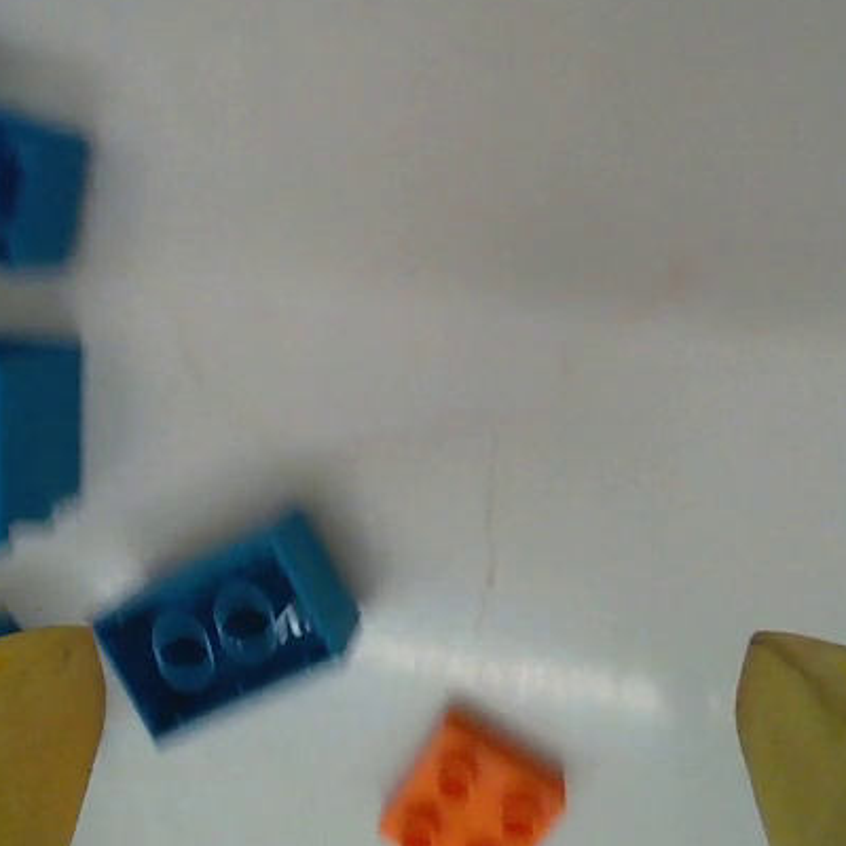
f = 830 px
Prompt: Would the left-right distance between the blue two-stud brick at (x=229, y=620) and the small orange four-stud brick at (x=476, y=806) start shrinking if the blue two-stud brick at (x=229, y=620) rolled toward the left of the picture?
Response: no

Prompt: To push the blue two-stud brick at (x=229, y=620) toward the small orange four-stud brick at (x=476, y=806), should I put my hand on the right or left side of the blue two-stud brick at (x=229, y=620), as seen from the camera?
Response: left

